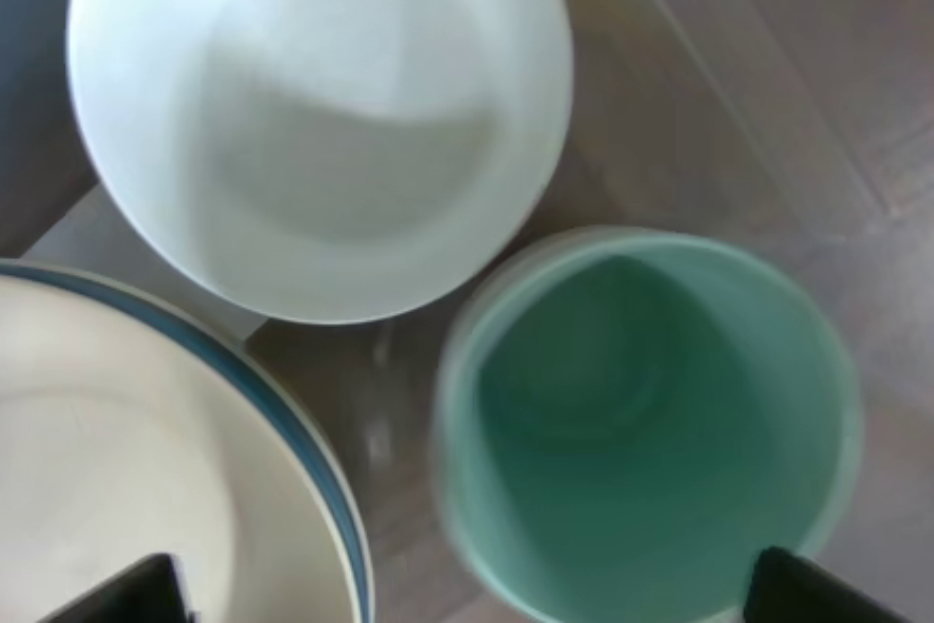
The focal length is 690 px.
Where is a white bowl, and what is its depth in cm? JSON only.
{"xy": [325, 100], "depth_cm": 20.8}
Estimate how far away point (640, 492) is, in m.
0.18
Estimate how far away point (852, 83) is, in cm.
23.4
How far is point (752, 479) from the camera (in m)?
0.15
